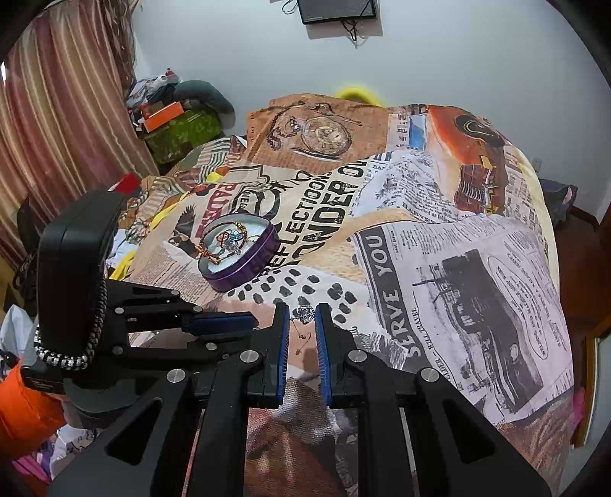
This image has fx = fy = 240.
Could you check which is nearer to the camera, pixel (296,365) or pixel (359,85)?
pixel (296,365)
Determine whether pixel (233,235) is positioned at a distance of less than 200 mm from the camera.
no
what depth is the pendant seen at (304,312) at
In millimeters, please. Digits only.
186
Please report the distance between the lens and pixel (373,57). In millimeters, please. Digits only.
887
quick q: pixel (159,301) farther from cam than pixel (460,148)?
no
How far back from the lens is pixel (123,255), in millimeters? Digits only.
636
